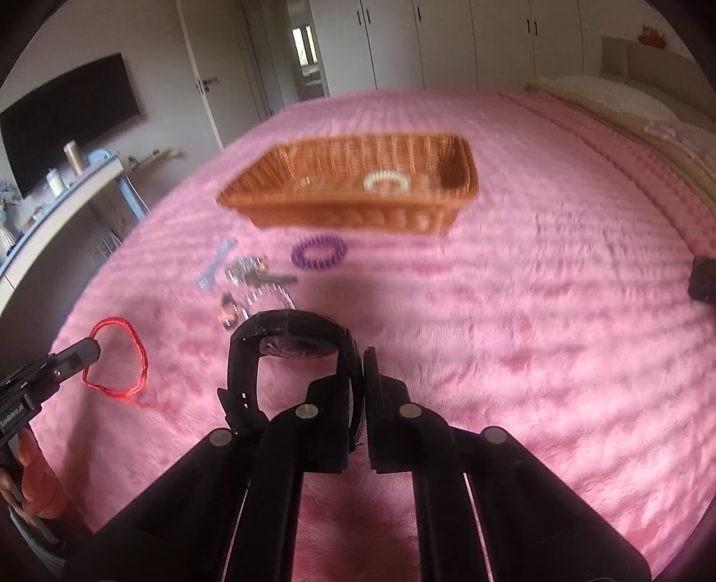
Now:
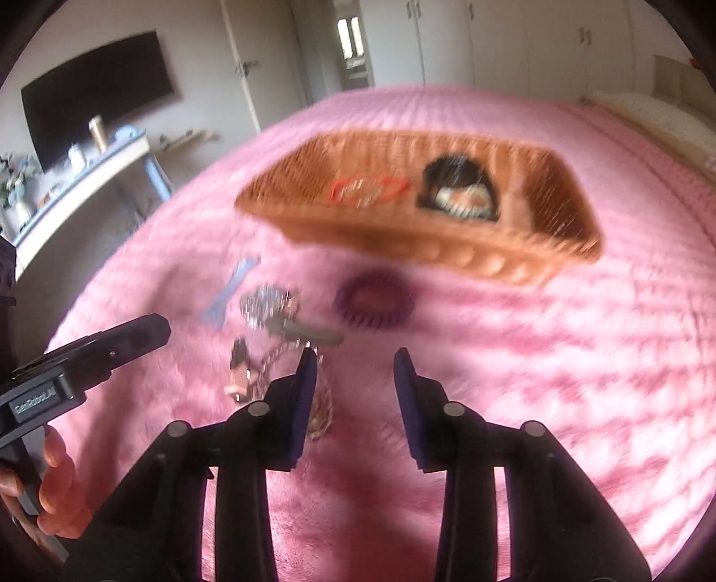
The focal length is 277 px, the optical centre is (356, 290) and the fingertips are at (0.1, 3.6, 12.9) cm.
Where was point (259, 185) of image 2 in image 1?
[232, 187]
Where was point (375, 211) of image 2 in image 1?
[314, 192]
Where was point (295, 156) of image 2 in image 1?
[257, 164]
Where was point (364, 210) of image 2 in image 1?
[307, 192]
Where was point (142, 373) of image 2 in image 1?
[151, 332]
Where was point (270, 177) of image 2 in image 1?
[239, 181]
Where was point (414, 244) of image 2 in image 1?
[343, 213]
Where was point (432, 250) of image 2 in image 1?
[356, 216]
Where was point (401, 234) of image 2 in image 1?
[331, 206]
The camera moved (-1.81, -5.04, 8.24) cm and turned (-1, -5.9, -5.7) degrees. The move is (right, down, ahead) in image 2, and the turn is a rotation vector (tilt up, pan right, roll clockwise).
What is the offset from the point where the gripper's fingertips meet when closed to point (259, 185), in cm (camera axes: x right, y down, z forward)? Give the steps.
In image 1: (232, 187)
Lens distortion: too large to triangulate
Depth by eye ≈ 23.8 cm
Right of the camera ≈ -9.3 cm
Down from the camera ≈ -10.0 cm
From the fingertips = (right, down, depth) - fingertips = (-9.3, -10.0, 23.8) - (0.1, 3.6, 12.9) = (-9.4, -13.6, 10.9) cm
Between the fingers? no
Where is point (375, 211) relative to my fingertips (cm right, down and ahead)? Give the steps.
In image 1: (314, 192)
Lens distortion: too large to triangulate
Depth by eye ≈ 16.4 cm
Right of the camera = (x - centre x) * depth / focal length = (375 - 356) * 16.4 / 277 = 1.1 cm
Down from the camera = (y - centre y) * depth / focal length = (211 - 290) * 16.4 / 277 = -4.7 cm
From the fingertips = (right, down, depth) - fingertips = (1.1, -4.7, 16.4) - (0.1, 3.6, 12.9) = (1.0, -8.3, 3.5) cm
Between the fingers? no
